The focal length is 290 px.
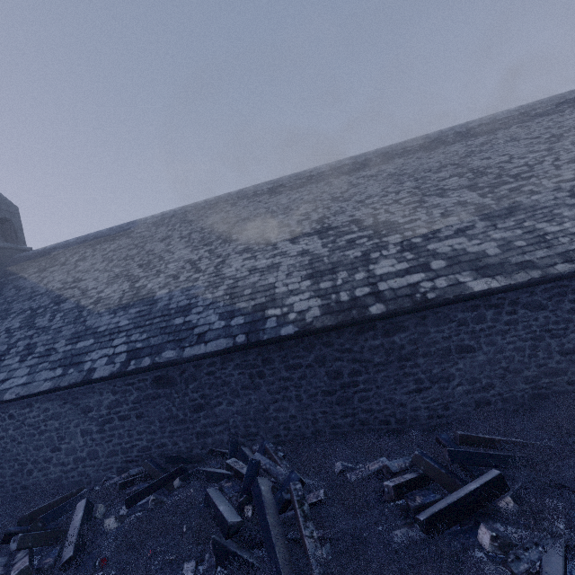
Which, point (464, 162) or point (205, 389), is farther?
point (464, 162)

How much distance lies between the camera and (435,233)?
770cm

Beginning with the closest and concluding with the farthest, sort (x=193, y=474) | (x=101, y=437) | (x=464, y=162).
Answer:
(x=193, y=474) < (x=101, y=437) < (x=464, y=162)

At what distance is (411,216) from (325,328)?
186 inches

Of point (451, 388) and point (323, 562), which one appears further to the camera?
point (451, 388)

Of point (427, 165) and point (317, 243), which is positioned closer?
point (317, 243)

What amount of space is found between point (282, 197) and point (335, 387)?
8.34 meters

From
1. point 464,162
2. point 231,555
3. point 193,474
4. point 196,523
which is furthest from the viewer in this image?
point 464,162

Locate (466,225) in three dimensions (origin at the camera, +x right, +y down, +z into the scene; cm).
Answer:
(474, -163, 760)

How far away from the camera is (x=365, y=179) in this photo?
11375 millimetres

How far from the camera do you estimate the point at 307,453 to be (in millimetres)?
6004

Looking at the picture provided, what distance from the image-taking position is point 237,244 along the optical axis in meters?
9.98

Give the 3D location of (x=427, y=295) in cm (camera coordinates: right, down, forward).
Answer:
(304, 17, 625)

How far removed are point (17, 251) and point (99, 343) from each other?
1217 centimetres

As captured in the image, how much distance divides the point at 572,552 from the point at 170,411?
7.23m

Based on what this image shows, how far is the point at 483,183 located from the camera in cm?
890

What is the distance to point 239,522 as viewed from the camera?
14.3 ft

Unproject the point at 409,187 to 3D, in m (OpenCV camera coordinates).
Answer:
(4.22, -3.48, 9.98)

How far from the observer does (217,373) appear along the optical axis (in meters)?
6.93

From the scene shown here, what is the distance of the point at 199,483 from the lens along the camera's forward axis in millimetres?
5938

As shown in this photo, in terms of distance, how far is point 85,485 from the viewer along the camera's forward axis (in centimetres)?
740

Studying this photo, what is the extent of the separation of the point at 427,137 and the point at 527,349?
1003 cm

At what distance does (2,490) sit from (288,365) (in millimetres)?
8590
